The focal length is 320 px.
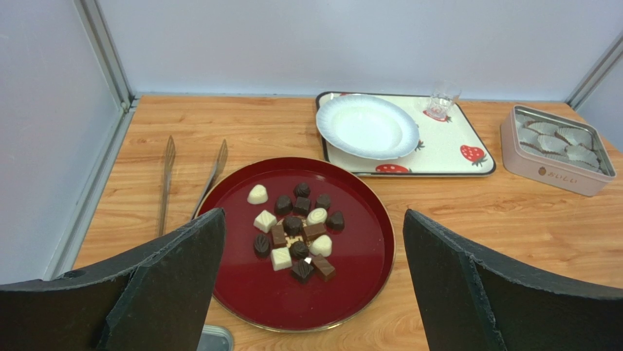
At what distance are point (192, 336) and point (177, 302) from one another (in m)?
0.02

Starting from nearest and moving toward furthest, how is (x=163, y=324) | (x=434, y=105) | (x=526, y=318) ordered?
(x=526, y=318) < (x=163, y=324) < (x=434, y=105)

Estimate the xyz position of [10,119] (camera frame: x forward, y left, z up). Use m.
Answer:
(0.406, 0.396, 0.076)

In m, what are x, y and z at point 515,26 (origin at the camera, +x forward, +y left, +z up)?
(0.713, -0.456, 0.347)

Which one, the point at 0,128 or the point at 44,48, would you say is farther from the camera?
the point at 44,48

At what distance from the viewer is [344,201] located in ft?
1.80

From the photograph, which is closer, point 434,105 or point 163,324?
point 163,324

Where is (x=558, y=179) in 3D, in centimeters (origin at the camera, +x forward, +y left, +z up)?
(62.7, -48.7, -0.2)

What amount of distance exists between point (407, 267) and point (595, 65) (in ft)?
2.67

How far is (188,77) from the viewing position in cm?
70.7

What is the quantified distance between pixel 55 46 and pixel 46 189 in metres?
0.23

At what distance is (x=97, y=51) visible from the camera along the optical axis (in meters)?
0.62

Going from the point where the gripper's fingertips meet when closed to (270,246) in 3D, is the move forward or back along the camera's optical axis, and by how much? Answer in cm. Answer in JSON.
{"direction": "forward", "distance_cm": 32.2}

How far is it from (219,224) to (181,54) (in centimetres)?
64.8

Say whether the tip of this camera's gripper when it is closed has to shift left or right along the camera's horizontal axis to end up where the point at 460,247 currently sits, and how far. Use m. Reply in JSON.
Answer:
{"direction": "right", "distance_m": 0.046}

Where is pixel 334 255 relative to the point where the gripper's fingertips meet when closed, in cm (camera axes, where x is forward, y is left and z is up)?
(32.9, -2.9, -9.8)

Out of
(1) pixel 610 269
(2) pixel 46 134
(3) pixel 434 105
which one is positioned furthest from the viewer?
(3) pixel 434 105

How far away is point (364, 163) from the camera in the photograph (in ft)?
2.02

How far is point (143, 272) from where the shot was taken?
0.259ft

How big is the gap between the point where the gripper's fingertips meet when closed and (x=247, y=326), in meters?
0.32

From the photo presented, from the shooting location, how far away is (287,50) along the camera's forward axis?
690 mm

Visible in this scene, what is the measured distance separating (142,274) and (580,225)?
73.1cm

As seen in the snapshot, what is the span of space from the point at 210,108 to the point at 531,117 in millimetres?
746

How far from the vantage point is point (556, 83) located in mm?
853

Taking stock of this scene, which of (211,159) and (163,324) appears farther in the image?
(211,159)

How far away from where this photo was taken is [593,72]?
838mm

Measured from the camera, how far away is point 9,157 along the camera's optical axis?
40.3 cm
